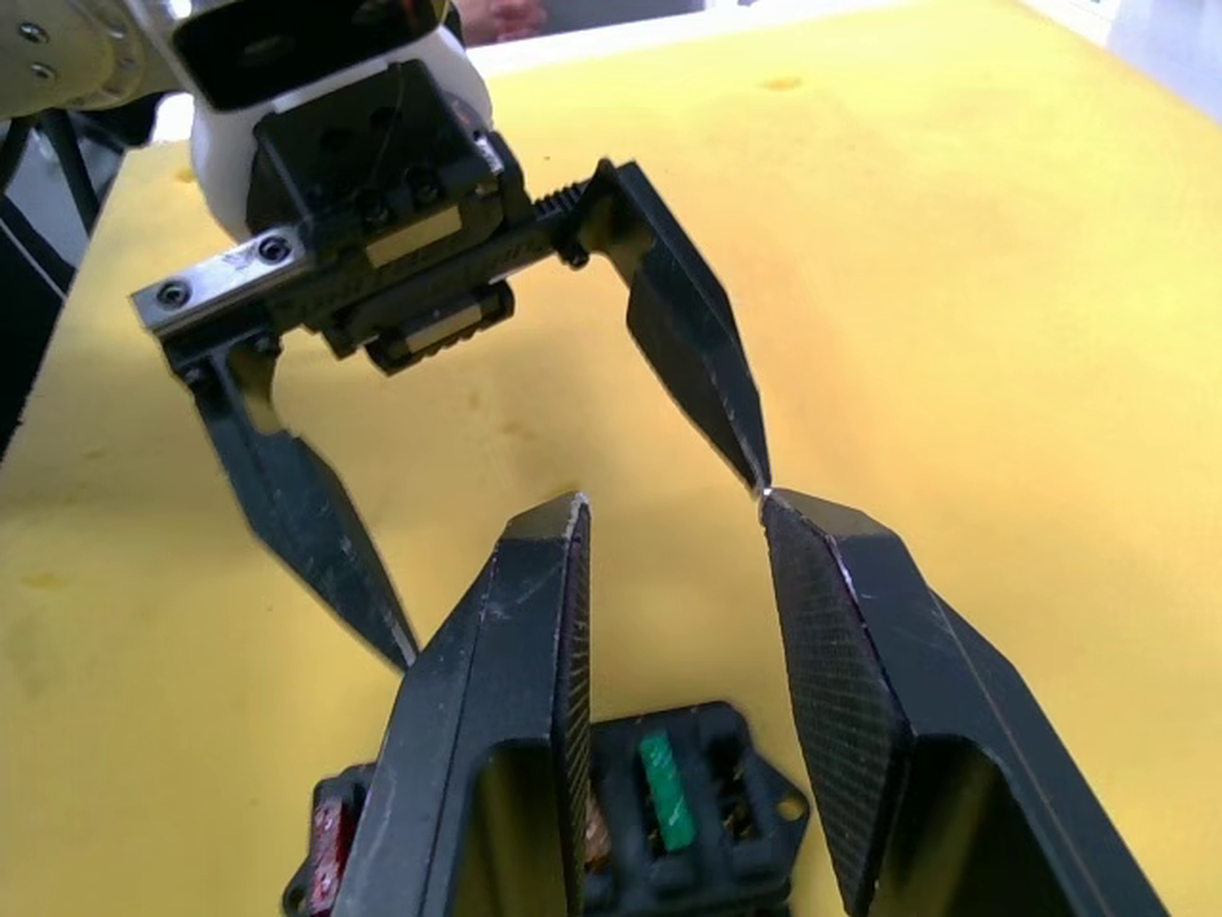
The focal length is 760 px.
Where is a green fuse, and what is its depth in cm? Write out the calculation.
Position in the image: (676, 822)
Endpoints: (652, 734), (682, 848)
Size in the image = √((682 − 652)² + (848 − 734)²) = 118 px
Actual size ≈ 2.2 cm
Distance from the camera = focal length × actual size ÷ size in the image = 760 × 2.2 ÷ 118 = 14.2 cm
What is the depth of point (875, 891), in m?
0.068
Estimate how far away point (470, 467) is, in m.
0.228
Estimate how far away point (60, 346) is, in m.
0.287
